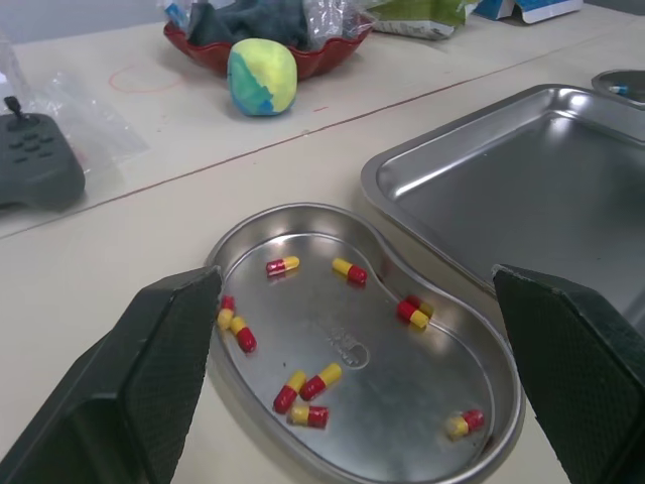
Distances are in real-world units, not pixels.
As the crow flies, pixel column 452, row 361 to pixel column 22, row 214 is 29.4 cm.
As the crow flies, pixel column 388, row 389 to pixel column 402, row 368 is 1.4 cm.
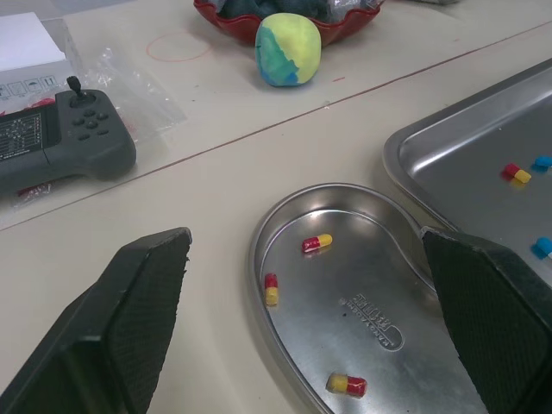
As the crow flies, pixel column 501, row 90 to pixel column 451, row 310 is 30.7 cm.
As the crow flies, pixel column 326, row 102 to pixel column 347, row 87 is 3.6 cm.
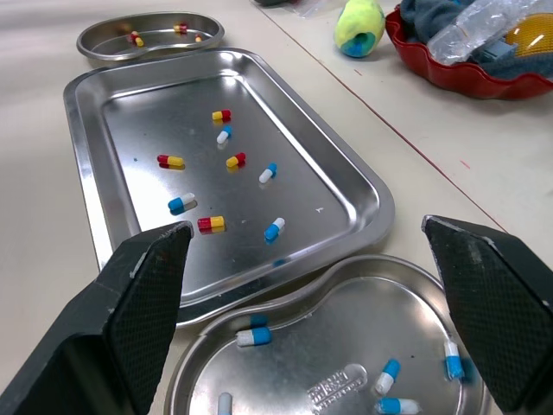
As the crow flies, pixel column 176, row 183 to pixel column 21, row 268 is 12.1 cm.
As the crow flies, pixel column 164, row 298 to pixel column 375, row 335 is 16.1 cm.
